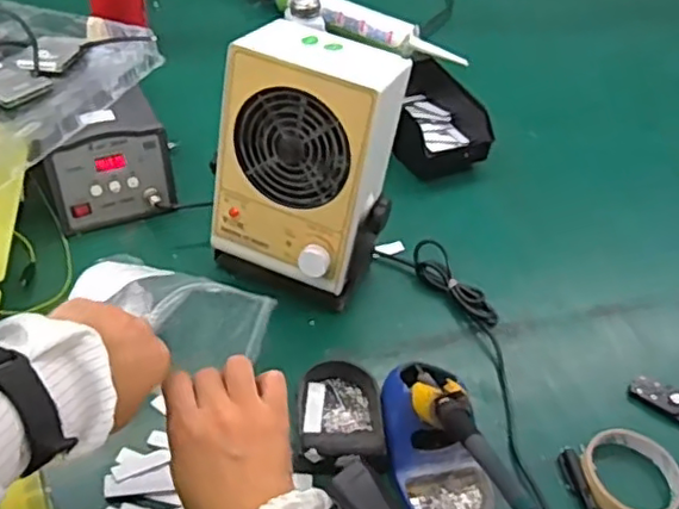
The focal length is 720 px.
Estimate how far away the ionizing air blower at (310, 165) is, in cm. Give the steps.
Edge pixels: (324, 30), (282, 287)
Physical size ≈ 25.3 cm
Size in the image = √((324 - 282)² + (287 - 30)²) = 260 px
Depth = focal length × physical size / size in the image = 720 × 25.3 / 260 = 70.1 cm
